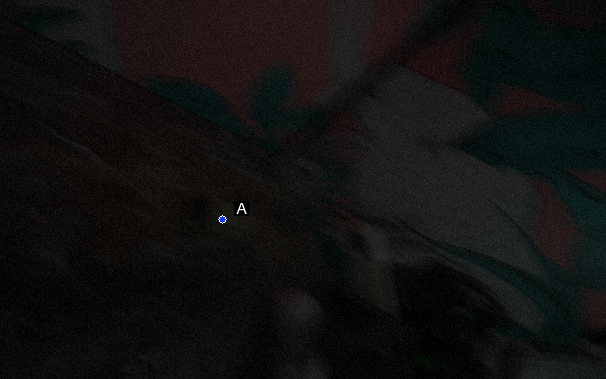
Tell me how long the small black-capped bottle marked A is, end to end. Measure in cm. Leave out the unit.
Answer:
10.9
